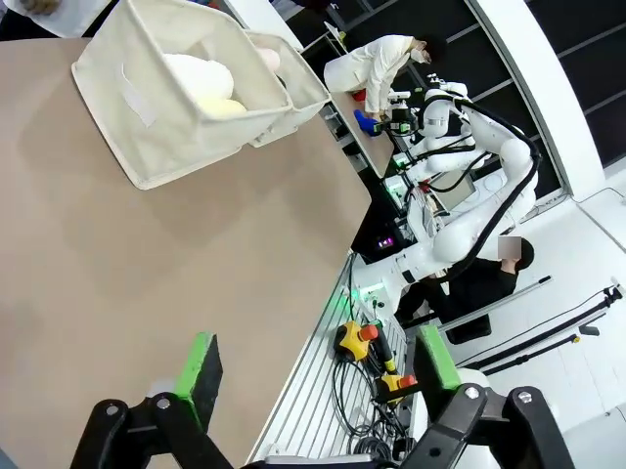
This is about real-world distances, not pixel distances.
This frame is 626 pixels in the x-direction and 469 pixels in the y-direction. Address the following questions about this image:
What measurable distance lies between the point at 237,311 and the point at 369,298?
707 millimetres

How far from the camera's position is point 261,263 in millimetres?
541

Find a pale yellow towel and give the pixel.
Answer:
(224,108)

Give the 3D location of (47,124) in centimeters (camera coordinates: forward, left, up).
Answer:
(30.5, 29.9, 13.0)

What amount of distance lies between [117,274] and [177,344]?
0.320 ft

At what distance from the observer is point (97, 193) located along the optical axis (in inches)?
13.39

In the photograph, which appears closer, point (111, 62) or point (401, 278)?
point (111, 62)

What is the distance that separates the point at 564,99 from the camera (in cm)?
364.7

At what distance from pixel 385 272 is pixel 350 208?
24.5cm

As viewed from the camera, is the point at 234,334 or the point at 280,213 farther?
the point at 280,213

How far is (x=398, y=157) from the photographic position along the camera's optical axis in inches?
107.53

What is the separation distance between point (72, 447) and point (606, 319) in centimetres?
363.7

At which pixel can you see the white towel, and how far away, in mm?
[195, 74], 475 mm

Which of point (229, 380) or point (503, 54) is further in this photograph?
point (503, 54)

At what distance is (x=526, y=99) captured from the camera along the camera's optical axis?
3927 millimetres

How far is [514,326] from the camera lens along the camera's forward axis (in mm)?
3045

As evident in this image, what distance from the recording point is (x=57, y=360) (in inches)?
9.12

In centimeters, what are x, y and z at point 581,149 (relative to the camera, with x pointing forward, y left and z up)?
(383.8, -376.9, 126.3)

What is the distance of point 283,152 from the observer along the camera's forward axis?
2.569ft
